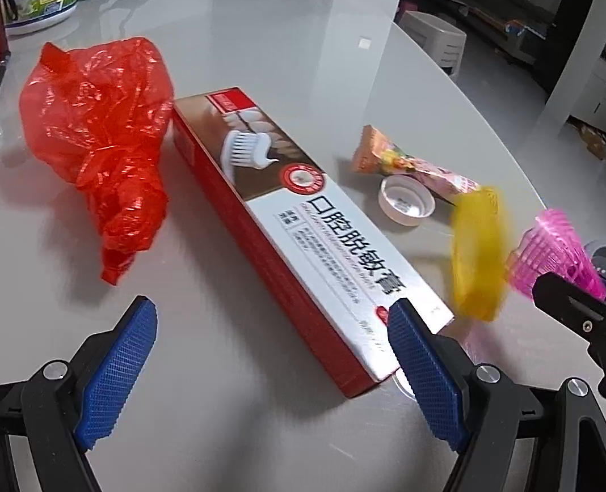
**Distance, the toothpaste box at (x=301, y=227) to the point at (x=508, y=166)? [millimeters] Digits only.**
282

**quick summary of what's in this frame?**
A gripper with blue textured pads reaches over a light glossy table holding a long box with Chinese text, a red plastic bag, a small white cap, a wrapped item, and yellow and pink objects.

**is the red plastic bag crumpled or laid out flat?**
Crumpled and twisted

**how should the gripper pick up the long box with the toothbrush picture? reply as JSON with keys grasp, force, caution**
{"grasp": "close the jaws across the narrow width near the middle", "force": "light to moderate", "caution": "avoid crushing the cardboard"}

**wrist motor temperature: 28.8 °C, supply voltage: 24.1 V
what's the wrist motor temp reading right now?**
The wrist motor temperature reads 28.8 °C.

